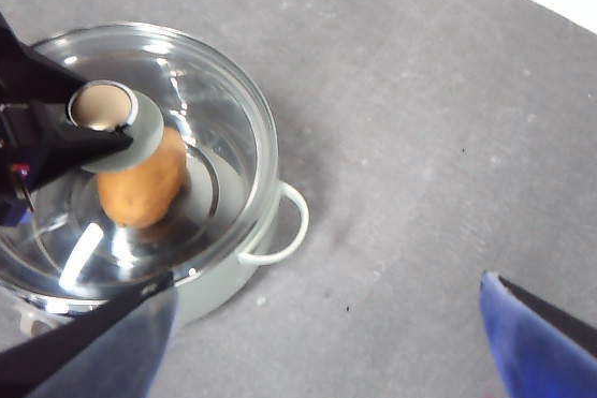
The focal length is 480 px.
Is the lid at (68, 252) on the left or right of the gripper as seen in the photo?
1. right
2. left
2. left
How far does the potato at (136, 195) sit to either side of the jaws?
1. 15.7 cm left
2. 15.7 cm right
1. 15.7 cm left
Teleop check — nudging the hand 42 cm forward, would it still be short of the potato at (136, 195)?
1. No
2. Yes
1. No
find the forward offset of the lid at (68, 252) from the fingertips along the gripper's pointing direction
1. 43.9 cm
2. 24.2 cm
2. 24.2 cm
